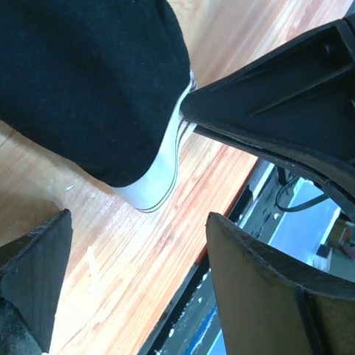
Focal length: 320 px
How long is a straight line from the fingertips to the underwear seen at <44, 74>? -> ~2.9 in
